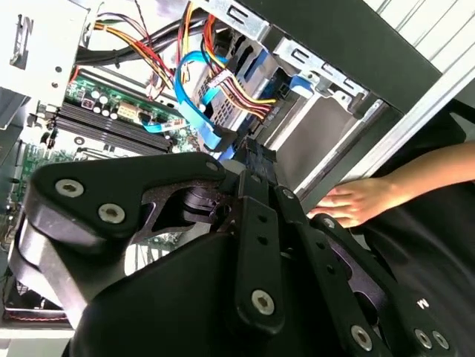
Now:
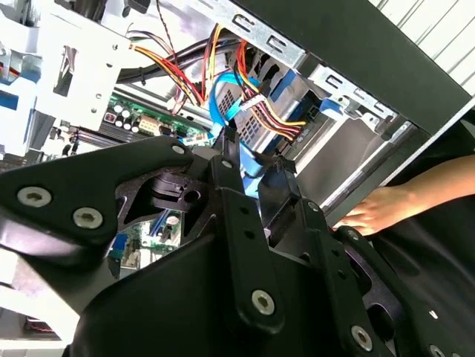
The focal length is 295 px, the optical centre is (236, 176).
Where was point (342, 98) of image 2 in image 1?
[312, 75]
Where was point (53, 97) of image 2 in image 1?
[11, 69]
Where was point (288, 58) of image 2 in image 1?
[250, 30]
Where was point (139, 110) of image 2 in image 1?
[117, 96]
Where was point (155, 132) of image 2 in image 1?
[134, 118]
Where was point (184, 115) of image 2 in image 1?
[164, 102]
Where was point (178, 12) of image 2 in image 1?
out of view
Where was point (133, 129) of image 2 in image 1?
[111, 116]
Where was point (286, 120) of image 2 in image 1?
[257, 99]
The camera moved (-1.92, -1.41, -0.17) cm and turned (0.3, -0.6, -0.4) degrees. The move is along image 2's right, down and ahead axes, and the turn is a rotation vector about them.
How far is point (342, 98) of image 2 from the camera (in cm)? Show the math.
Match in image 1: (312, 75)
Lens distortion: small
Without the rotation = (312, 75) rotated by (-0.3, 0.6, 0.4) degrees = (316, 77)
Parallax in x = 316 - 342 = -26 px
Pixels from centre = 316 - 236 = 80 px
Depth = (focal length * move right - pixels from centre * move ahead) / parallax = (295 * (-1.92) - 80 * (-0.17)) / (-26) = (-566.4 - (-13.6)) / (-26) = -552.8 / (-26) = 21.3 cm
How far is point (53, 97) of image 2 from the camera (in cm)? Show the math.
Match in image 1: (11, 69)
Lens distortion: small
Without the rotation = (11, 69) rotated by (-0.3, 0.6, 0.4) degrees = (17, 70)
Parallax in x = 17 - 53 = -36 px
Pixels from centre = 17 - 236 = -219 px
Depth = (focal length * move right - pixels from centre * move ahead) / parallax = (295 * (-1.92) - (-219) * (-0.17)) / (-36) = (-566.4 - 37.23) / (-36) = -603.63 / (-36) = 16.8 cm
